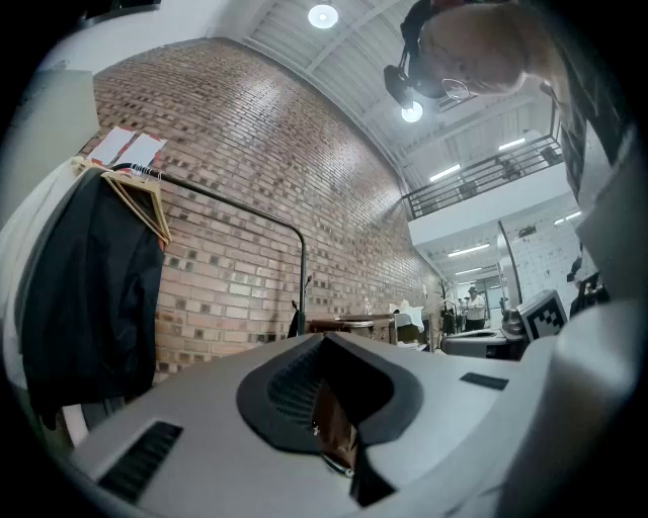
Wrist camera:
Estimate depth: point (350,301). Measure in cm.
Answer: 134 cm
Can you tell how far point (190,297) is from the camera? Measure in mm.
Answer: 572 mm
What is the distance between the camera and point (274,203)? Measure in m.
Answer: 1.03 m
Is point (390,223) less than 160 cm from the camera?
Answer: no
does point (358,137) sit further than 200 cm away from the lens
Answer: yes
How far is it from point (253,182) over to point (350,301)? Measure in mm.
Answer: 1244 mm
